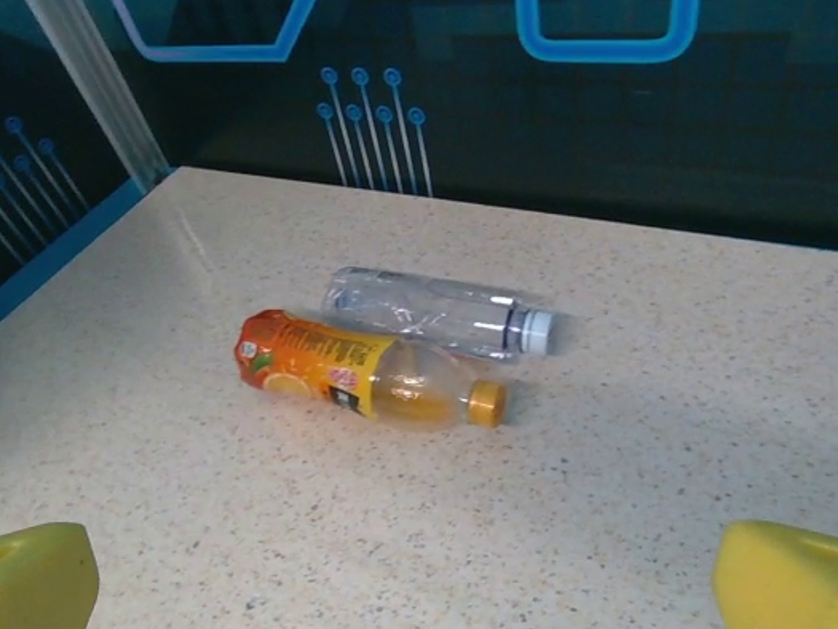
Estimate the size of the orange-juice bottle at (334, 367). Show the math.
Physical size ≈ 20.3 cm
Edges: (237, 345), (505, 406)
Size in the image = √((505 − 237)² + (406 − 345)²) = 275 px
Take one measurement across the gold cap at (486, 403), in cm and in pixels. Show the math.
Physical size ≈ 2.8 cm
Edges: (483, 424), (490, 382)
Size in the image = √((490 − 483)² + (424 − 382)²) = 43 px
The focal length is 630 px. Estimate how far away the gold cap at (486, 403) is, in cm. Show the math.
Distance = focal length × physical size / size in the image = 630 × 2.8 / 43 = 41.0 cm
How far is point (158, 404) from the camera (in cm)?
52.7
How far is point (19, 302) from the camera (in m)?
0.696
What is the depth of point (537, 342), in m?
0.444
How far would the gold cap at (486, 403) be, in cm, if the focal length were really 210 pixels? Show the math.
Distance = focal length × physical size / size in the image = 210 × 2.8 / 43 = 13.7 cm
